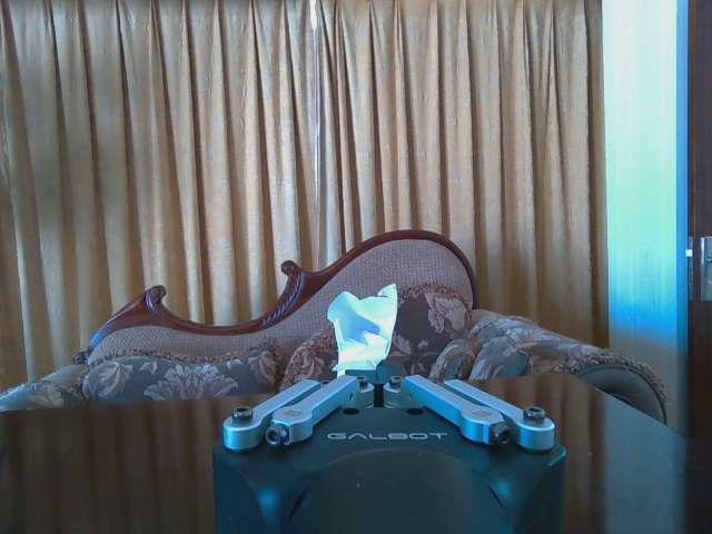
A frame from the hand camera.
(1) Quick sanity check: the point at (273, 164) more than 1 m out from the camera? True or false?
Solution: true
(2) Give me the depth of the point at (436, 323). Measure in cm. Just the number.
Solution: 160.3
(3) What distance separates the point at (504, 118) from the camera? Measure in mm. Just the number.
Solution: 2477
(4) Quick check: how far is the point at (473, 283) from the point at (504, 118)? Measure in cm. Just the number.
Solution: 113.1
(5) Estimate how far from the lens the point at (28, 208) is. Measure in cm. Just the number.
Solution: 225.2
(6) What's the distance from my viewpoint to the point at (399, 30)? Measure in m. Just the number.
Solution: 2.404
